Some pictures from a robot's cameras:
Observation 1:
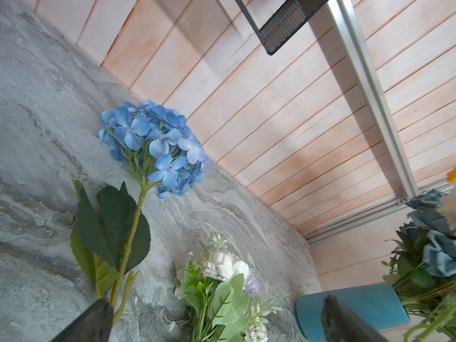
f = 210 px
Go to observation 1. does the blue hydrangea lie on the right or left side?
Left
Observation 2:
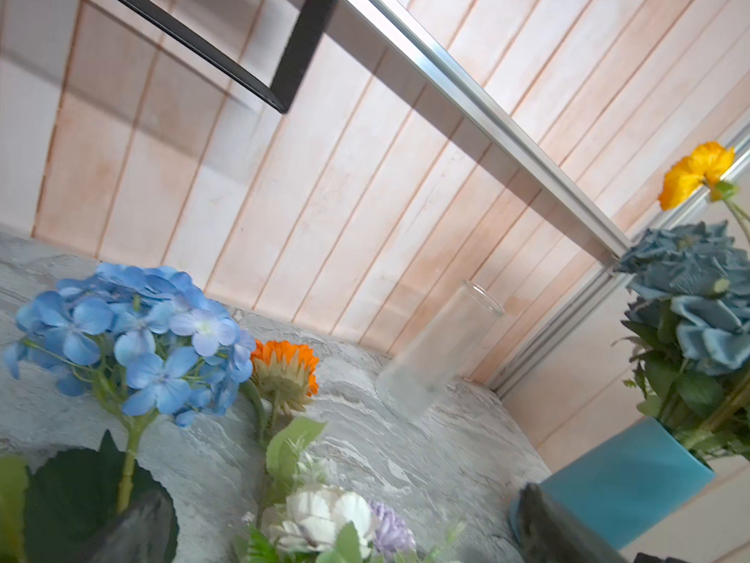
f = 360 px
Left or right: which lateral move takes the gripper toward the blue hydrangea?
Left
